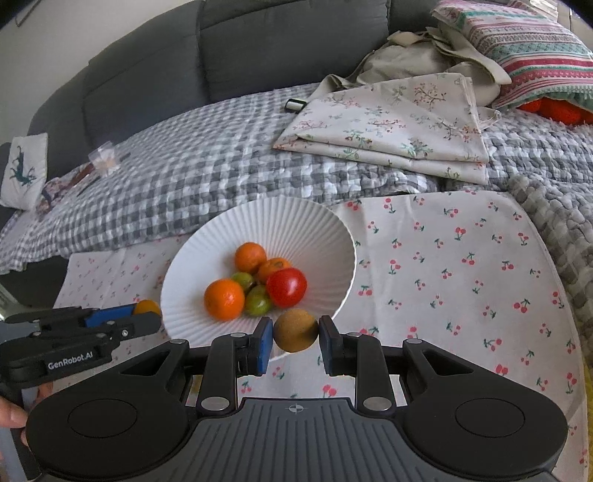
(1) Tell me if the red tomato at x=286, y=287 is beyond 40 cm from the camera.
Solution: no
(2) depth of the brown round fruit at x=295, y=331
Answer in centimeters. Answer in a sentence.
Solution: From the viewpoint of this photo, the brown round fruit at x=295, y=331 is 12.7 cm away.
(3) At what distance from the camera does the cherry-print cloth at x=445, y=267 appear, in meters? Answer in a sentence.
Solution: From where the picture was taken, the cherry-print cloth at x=445, y=267 is about 0.256 m away.
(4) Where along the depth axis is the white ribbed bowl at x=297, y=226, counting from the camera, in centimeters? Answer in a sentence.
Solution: In this image, the depth of the white ribbed bowl at x=297, y=226 is roughly 32.0 cm.
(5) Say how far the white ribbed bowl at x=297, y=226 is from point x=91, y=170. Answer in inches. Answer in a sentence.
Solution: A straight line from the white ribbed bowl at x=297, y=226 to point x=91, y=170 would be 34.5 in long.
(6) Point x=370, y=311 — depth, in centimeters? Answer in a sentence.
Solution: From the viewpoint of this photo, point x=370, y=311 is 25.5 cm away.
